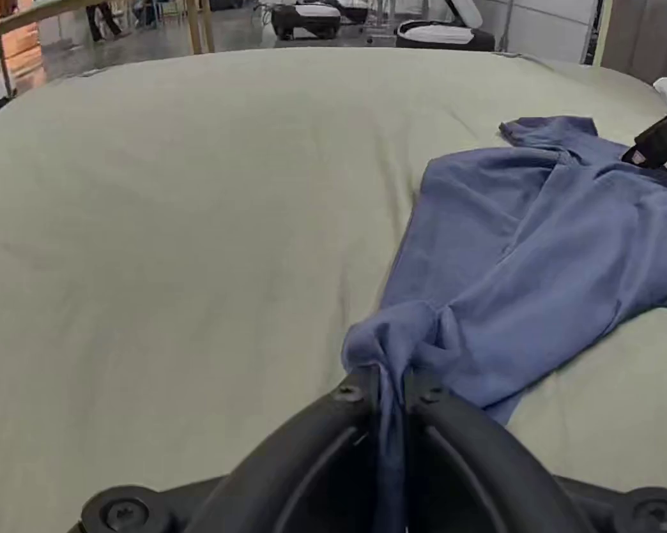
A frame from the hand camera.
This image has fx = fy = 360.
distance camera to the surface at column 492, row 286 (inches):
8
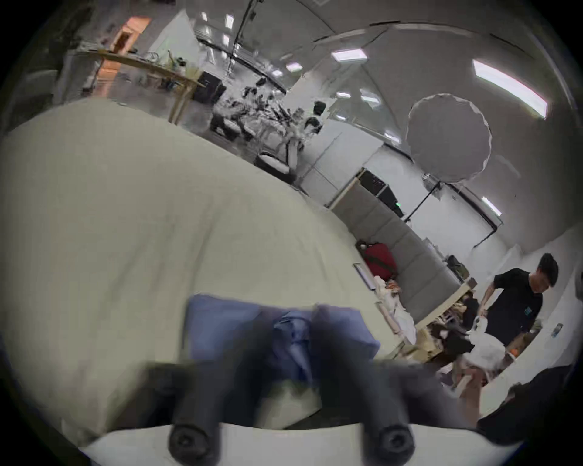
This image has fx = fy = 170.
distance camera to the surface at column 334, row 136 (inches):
127
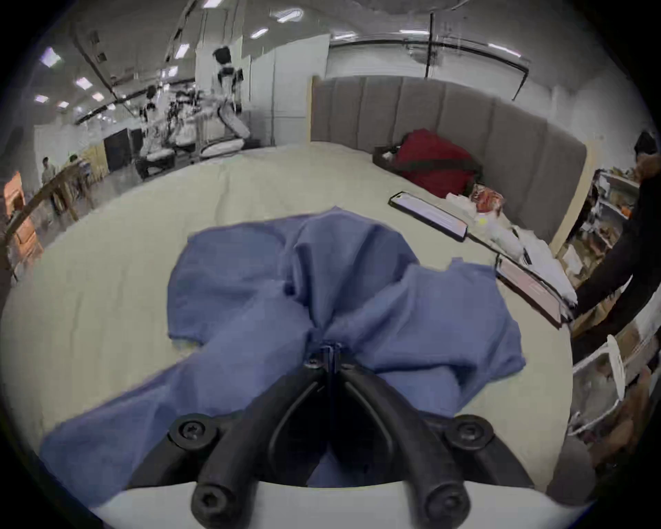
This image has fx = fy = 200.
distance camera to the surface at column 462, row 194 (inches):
16
